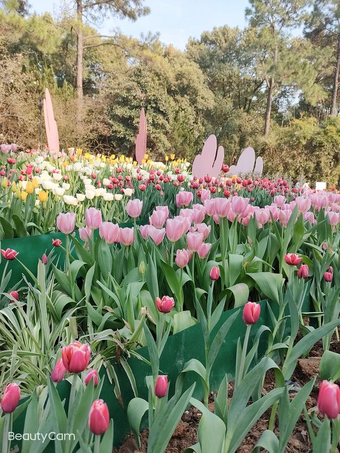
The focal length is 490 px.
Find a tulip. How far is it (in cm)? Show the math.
Pixel: (99, 417)
Edges: (98, 435), (99, 399)
Apparent size = √((99 - 98)² + (435 - 399)²) = 36 px
True size ≈ 7.0 cm
Depth = focal length × true size / apparent size = 490 × 7.0 / 36 = 95.3 cm
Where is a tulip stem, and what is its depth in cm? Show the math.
Pixel: (243, 355)
Edges: (235, 389), (249, 324)
Apparent size = √((249 - 235)² + (389 - 324)²) = 66 px
True size ≈ 19.0 cm
Depth = focal length × true size / apparent size = 490 × 19.0 / 66 = 141.1 cm
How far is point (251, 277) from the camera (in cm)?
198.2
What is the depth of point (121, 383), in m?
1.489
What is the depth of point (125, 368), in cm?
149.3
